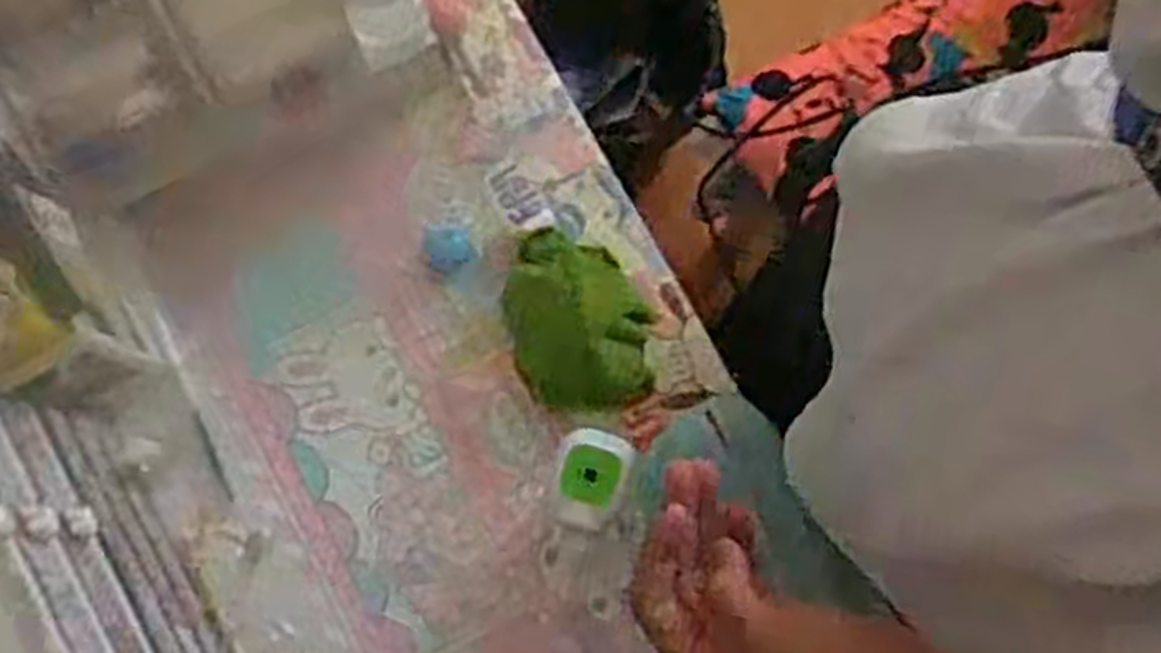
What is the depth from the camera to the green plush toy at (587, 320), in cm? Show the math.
Edges: (562, 230), (562, 412)
Actual size parallel to the image plane ≈ 12.9 cm
Size in the image = 412 - 230 = 182 px
Focal length ≈ 1190 px
Depth = focal length * actual size / size in the image = 1190 * 12.9 / 182 = 84.3 cm
